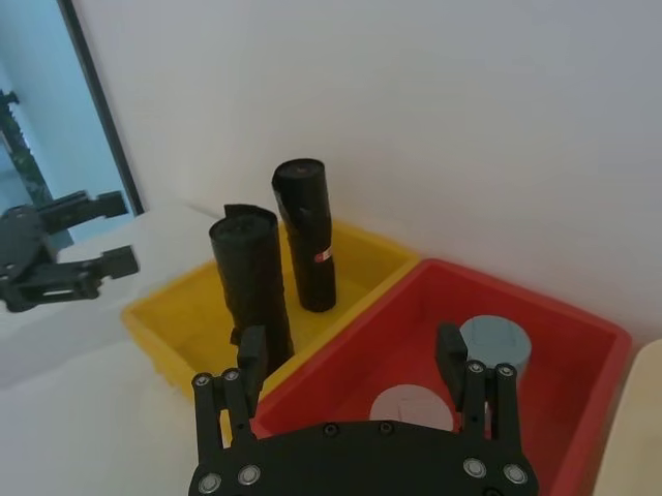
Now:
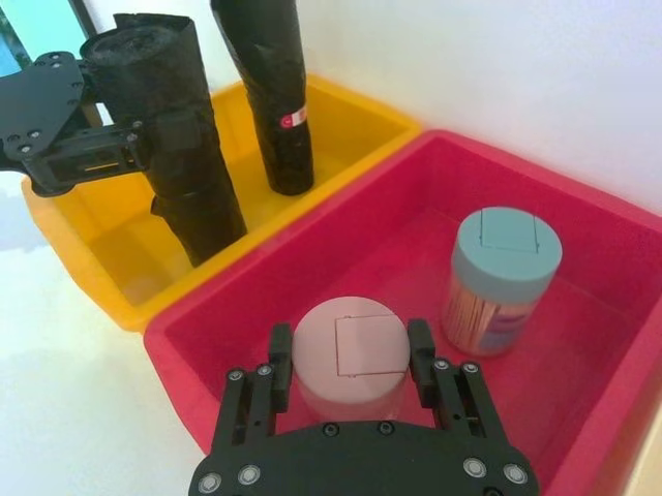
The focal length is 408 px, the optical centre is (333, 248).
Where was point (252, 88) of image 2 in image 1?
[295, 237]
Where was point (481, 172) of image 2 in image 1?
[467, 289]
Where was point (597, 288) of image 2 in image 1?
[566, 372]
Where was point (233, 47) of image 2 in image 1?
[284, 211]
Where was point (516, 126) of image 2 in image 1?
[488, 255]
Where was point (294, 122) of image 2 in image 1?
[324, 257]
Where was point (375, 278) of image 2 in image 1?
[396, 375]
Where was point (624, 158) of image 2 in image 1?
[564, 276]
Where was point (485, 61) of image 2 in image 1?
[460, 213]
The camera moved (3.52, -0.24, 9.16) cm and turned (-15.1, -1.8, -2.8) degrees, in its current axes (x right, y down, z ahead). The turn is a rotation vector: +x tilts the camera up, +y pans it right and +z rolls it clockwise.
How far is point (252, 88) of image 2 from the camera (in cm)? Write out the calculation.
Match in image 1: (295, 237)
Lens distortion: small
Corrected for the turn = (295, 237) rotated by (15.1, 1.8, 2.8) degrees = (310, 125)
Disparity in x = 310 − 252 = 58 px
Pixels from centre = 310 − 333 = -23 px
Depth = (focal length × move right − pixels from centre × move ahead) / disparity = (408 × 3.52 − (-23) × 9.16) / 58 = (1436.16 − (-210.68)) / 58 = 1646.84 / 58 = 28.4 cm
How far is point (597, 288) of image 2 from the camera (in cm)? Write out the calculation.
Match in image 1: (566, 372)
Lens distortion: small
Corrected for the turn = (566, 372) rotated by (15.1, 1.8, 2.8) degrees = (568, 273)
Disparity in x = 568 − 597 = -29 px
Pixels from centre = 568 − 333 = 235 px
Depth = (focal length × move right − pixels from centre × move ahead) / disparity = (408 × 3.52 − 235 × 9.16) / (-29) = (1436.16 − 2152.6) / (-29) = -716.44 / (-29) = 24.7 cm
